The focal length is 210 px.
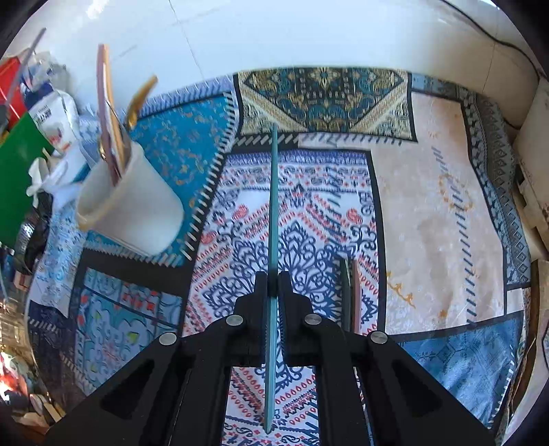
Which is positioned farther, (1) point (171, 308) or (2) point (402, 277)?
(1) point (171, 308)

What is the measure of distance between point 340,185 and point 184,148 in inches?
8.84

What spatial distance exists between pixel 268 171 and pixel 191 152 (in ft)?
0.414

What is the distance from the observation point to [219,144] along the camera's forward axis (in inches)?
10.46

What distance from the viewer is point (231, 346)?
71 millimetres

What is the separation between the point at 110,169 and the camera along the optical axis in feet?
0.541

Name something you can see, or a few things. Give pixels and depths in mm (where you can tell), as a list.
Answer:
- reddish stick [357, 292]: 153 mm
- teal chopstick [273, 192]
- gold spoon [139, 100]: 113 mm
- patterned cloth [436, 206]: 170 mm

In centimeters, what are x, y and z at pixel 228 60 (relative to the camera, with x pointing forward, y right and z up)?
(22.2, -5.6, 23.0)

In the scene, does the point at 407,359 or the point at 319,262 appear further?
the point at 319,262

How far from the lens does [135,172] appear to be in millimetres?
142

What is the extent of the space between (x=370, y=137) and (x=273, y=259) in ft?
0.674

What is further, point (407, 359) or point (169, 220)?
point (169, 220)

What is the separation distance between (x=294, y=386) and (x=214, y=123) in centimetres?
33.8

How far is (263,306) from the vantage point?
0.091m

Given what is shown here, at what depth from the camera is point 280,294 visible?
98 millimetres

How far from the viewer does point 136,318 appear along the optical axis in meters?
0.179

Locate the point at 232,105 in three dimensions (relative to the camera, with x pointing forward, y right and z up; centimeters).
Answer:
(26.9, -5.3, 17.8)

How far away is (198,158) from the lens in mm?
262
